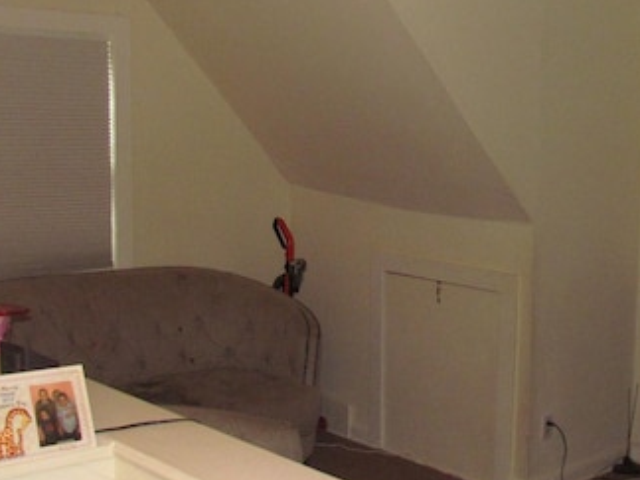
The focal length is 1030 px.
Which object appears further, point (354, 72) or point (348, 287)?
point (348, 287)

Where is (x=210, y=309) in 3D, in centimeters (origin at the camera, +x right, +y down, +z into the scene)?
(-55, 35, 521)

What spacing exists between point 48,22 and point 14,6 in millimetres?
174

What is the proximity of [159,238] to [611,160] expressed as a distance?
2.34m

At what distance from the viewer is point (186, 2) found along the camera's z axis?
498 centimetres

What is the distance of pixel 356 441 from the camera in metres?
5.50

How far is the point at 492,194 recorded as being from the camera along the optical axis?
15.0 ft

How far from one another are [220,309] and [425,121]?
1504mm

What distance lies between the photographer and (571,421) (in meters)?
4.85

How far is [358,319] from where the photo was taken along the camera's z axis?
18.1 feet

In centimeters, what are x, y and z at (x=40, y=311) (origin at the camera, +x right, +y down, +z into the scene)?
(-125, 32, 470)

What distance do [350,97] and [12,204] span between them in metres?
1.67

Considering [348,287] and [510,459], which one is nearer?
[510,459]

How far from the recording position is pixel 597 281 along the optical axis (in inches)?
193

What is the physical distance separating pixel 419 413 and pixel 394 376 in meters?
0.25

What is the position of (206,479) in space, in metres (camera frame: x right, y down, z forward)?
(-0.17, 0.37, 1.59)

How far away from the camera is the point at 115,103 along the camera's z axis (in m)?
5.23

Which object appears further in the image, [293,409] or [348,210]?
[348,210]

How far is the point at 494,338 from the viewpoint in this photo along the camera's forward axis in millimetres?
4762

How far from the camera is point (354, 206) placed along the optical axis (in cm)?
549

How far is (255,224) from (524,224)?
1.75 metres
